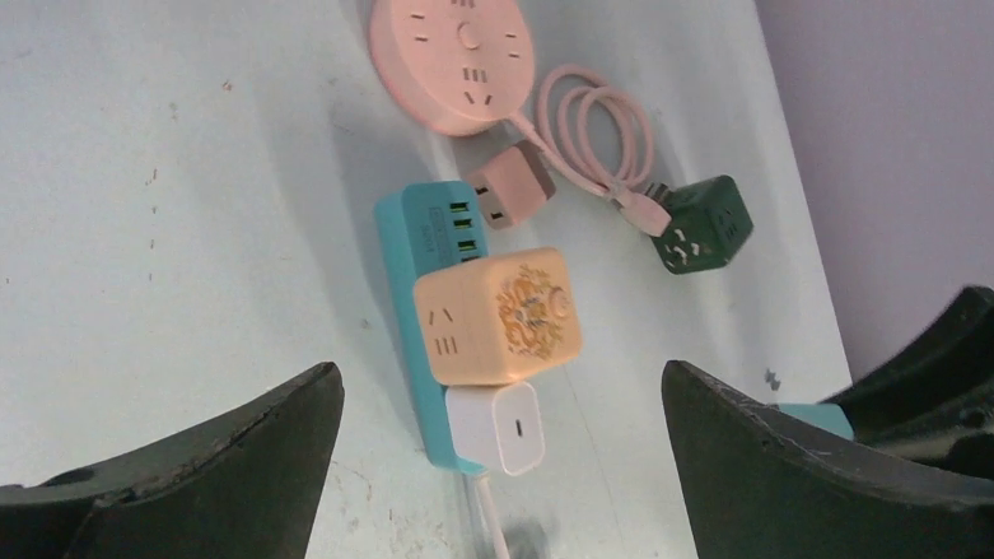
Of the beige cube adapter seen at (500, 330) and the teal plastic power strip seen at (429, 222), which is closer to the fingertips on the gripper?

The beige cube adapter

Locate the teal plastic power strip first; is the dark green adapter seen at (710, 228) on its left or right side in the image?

Right

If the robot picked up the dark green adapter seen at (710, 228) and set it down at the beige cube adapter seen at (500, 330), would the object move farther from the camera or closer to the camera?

Closer

